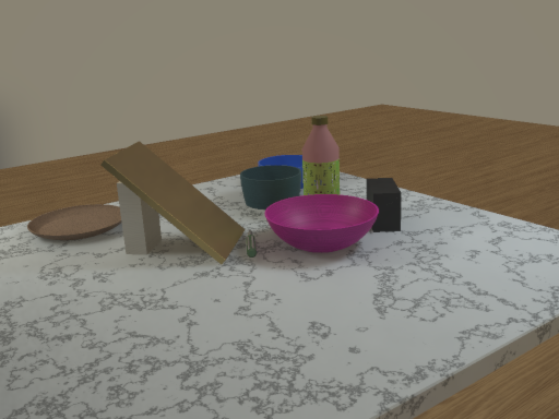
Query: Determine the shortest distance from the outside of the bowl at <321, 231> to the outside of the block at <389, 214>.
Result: 0.8 cm.
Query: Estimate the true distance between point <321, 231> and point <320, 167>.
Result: 20.8 cm.
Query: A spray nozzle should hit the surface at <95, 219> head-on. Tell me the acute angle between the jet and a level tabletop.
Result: 90 degrees.
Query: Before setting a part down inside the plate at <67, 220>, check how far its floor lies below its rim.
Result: 1.5 cm.
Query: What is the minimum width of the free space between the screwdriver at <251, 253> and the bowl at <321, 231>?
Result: 3.7 cm.
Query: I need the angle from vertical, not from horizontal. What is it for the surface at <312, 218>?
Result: 44 degrees.
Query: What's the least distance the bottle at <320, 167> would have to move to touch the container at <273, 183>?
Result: 5.5 cm.
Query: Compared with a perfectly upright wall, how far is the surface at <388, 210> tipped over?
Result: 0 degrees.
